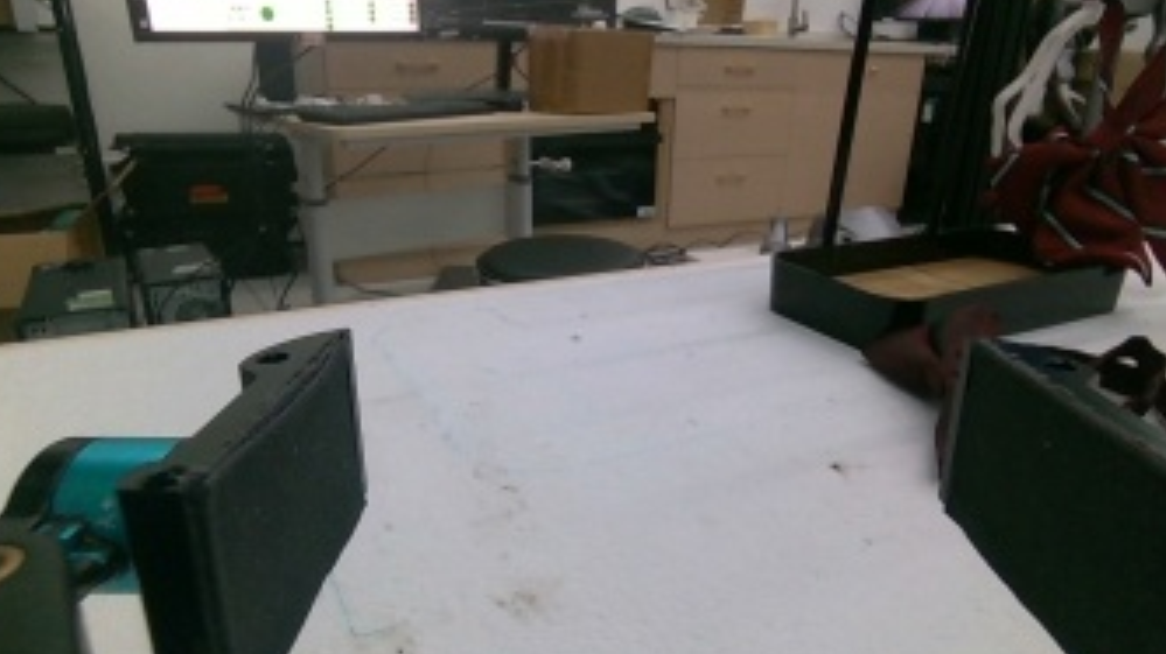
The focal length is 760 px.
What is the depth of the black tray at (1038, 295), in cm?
43.0
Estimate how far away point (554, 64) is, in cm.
164.4
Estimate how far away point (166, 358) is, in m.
0.34
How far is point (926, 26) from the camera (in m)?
2.75
